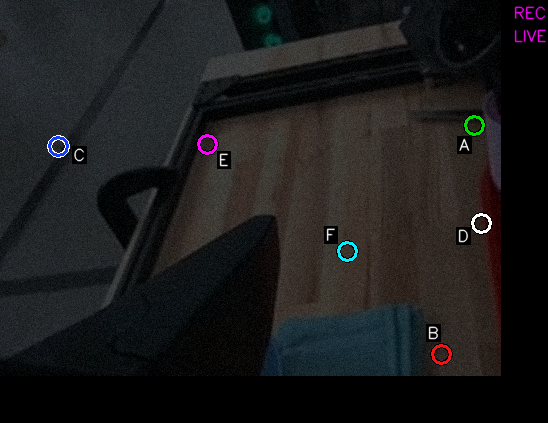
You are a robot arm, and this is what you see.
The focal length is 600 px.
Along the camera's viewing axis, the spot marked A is six hundred sixty-two millimetres out.
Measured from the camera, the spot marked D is five hundred fifty-one millimetres away.
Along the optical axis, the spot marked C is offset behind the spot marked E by two thousand fifty-four millimetres.
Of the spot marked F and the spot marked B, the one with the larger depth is the spot marked F.
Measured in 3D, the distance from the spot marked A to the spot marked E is three hundred fifty-three millimetres.
